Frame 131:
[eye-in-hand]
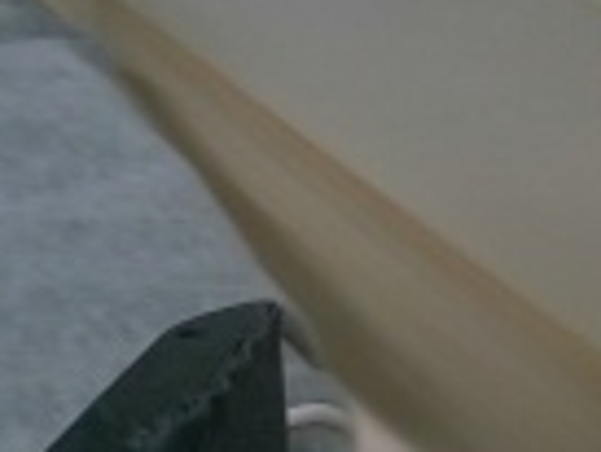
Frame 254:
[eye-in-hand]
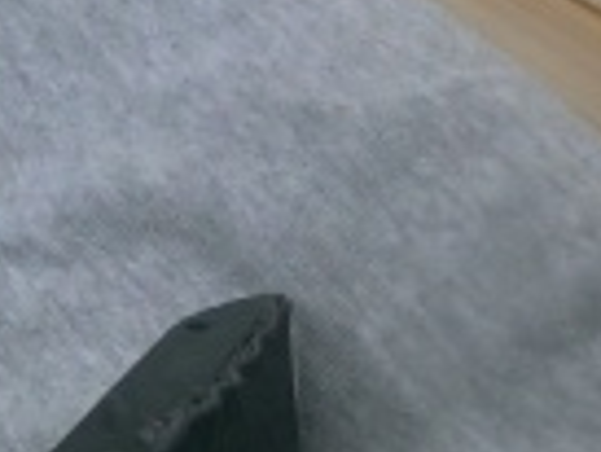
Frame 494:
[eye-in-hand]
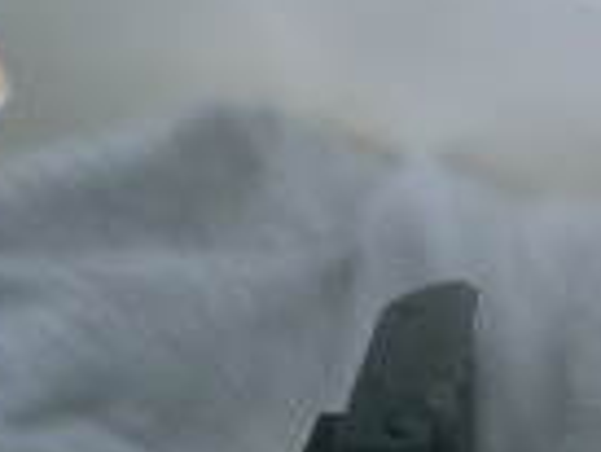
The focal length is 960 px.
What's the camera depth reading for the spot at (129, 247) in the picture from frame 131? 7.4 inches
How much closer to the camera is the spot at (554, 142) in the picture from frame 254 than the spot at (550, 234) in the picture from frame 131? 2.1 inches
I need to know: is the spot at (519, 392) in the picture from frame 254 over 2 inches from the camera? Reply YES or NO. YES
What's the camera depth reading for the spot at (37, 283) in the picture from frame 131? 7.4 inches
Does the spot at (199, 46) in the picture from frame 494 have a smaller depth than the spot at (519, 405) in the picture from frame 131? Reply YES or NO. NO
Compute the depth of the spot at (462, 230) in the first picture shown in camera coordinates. 7.8 inches
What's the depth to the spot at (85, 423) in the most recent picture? 6.7 inches
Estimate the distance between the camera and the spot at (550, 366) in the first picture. 7.5 inches
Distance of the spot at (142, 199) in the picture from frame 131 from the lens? 7.7 inches
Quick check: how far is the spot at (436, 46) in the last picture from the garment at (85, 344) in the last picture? 3.9 inches
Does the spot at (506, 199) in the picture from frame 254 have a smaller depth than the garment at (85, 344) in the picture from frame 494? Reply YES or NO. YES
